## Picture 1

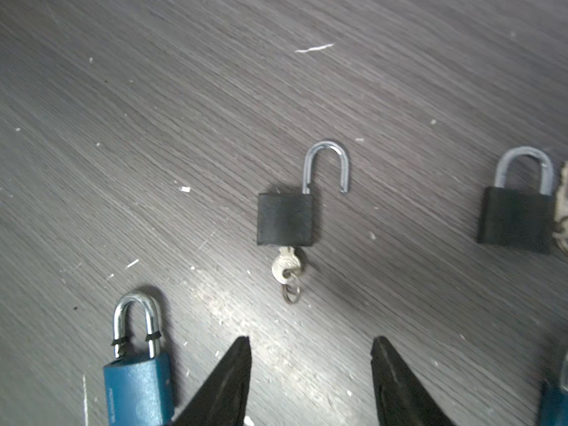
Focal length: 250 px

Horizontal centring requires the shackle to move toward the left.
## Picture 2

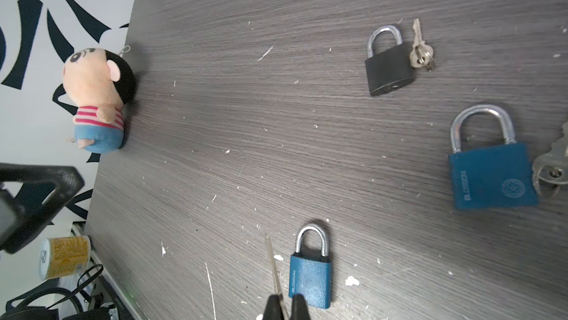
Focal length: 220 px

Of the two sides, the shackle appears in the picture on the right.
